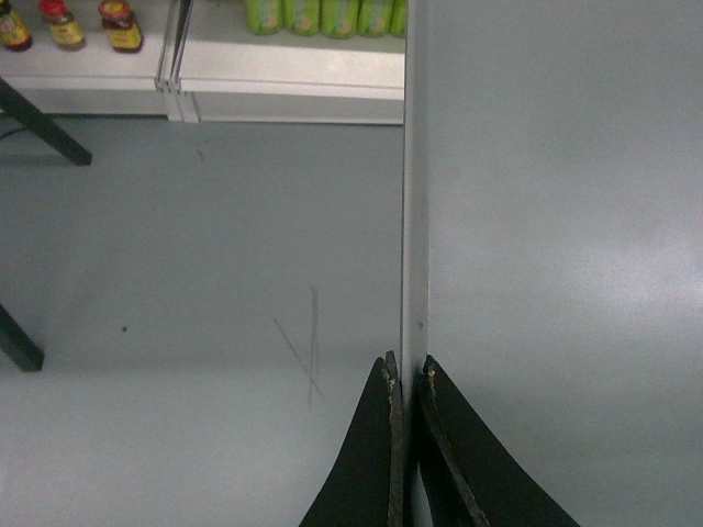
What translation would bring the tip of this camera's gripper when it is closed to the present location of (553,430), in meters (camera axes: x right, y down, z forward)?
(0.036, 0.014, 0.003)

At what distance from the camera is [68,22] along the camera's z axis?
3.372ft

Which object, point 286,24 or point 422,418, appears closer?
point 422,418

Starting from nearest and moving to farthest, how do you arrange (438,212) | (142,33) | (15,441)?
1. (438,212)
2. (15,441)
3. (142,33)

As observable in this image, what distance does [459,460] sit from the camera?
2.73 inches

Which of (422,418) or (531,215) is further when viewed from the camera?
(531,215)

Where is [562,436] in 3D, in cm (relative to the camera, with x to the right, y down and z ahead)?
(4.6, 3.8, 10.3)

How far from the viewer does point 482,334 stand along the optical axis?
10.8cm

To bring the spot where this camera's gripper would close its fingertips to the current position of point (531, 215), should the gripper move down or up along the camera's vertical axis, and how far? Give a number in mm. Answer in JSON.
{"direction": "up", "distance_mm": 38}

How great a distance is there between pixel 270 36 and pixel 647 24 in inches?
47.73

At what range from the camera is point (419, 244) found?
108mm

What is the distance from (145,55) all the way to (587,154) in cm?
122.8

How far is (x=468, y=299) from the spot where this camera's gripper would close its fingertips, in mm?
25

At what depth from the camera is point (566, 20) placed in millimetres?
132

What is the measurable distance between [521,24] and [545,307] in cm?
8.5

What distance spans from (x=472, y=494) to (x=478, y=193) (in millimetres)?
77

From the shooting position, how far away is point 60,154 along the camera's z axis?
3.739 feet

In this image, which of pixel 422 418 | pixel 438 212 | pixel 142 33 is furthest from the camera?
pixel 142 33

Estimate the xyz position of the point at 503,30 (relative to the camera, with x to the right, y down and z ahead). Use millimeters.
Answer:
(41, -71, 130)

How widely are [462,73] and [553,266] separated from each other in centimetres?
6.0

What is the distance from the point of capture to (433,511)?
0.273ft

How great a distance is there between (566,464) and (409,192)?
7.5 cm

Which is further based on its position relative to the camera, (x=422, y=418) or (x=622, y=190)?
(x=622, y=190)

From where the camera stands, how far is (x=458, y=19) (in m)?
0.129

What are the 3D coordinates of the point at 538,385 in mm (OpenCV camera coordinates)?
(42, 27, 106)

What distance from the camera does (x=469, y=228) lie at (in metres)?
0.115

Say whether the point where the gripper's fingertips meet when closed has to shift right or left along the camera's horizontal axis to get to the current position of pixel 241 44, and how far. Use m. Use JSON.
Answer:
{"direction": "left", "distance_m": 0.324}
